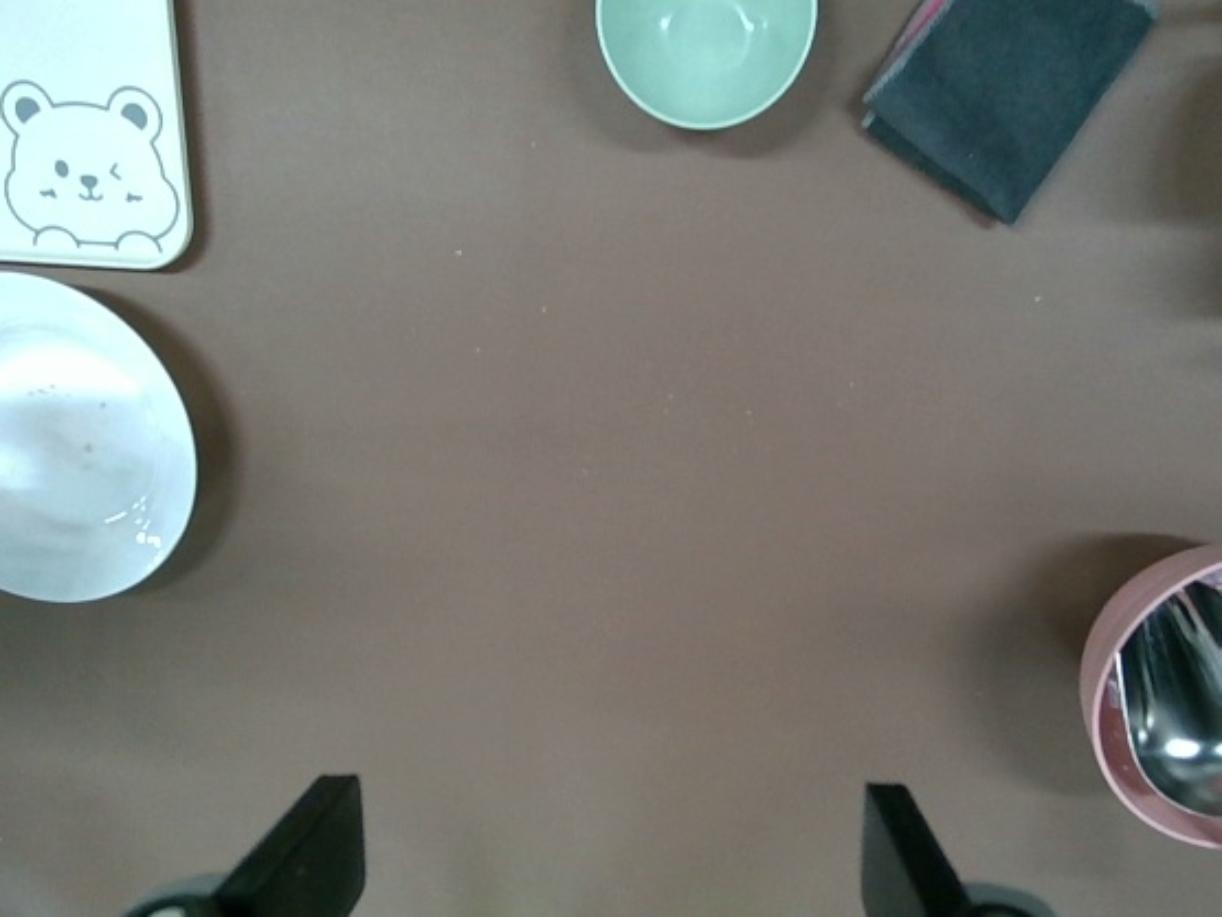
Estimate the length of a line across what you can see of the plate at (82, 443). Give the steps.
True size ≈ 21.3 cm
Edge pixels: (82, 293), (82, 599)
Apparent size = 599 − 293 = 306 px
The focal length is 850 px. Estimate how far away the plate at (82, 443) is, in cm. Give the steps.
Distance from the camera = focal length × true size ÷ apparent size = 850 × 21.3 ÷ 306 = 59.2 cm
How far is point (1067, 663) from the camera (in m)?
0.599
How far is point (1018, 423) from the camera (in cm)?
56.0
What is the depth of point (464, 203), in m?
0.544
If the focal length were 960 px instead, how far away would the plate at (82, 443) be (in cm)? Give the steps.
Distance from the camera = focal length × true size ÷ apparent size = 960 × 21.3 ÷ 306 = 66.8 cm
